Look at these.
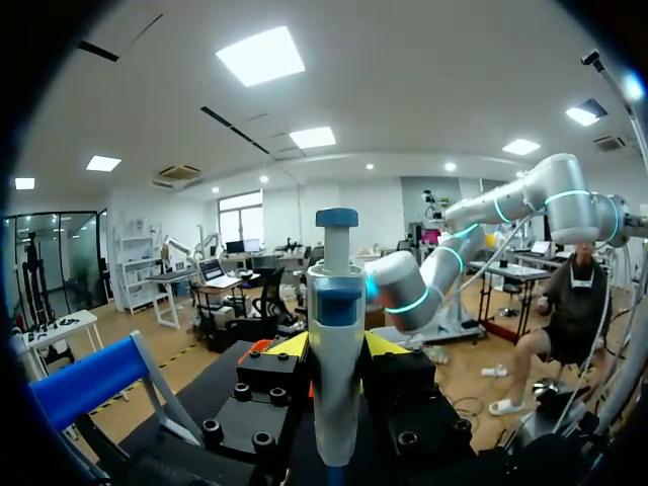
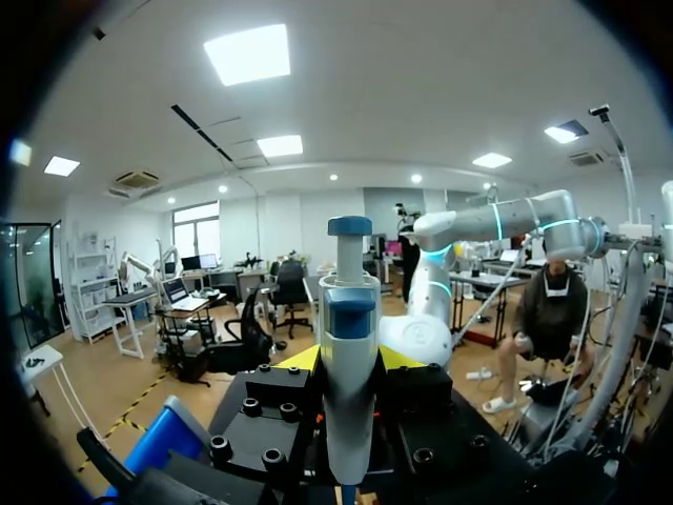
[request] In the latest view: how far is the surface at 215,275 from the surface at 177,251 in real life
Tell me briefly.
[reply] I get 7.6 ft.
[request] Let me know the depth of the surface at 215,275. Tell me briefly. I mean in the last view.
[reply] Depth: 15.5 ft.
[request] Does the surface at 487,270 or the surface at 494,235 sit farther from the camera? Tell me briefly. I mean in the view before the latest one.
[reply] The farther one is the surface at 494,235.
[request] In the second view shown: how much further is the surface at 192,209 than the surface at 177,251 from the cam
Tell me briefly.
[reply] by 7.5 ft
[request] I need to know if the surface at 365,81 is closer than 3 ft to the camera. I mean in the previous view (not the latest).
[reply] no
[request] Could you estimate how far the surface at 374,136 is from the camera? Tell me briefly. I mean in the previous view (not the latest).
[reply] That's 9.8 ft.
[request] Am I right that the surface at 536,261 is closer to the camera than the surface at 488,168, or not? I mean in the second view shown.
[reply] yes
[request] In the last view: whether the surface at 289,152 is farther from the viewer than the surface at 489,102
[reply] yes
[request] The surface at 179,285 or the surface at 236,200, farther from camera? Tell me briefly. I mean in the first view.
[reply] The surface at 236,200 is the more distant one.
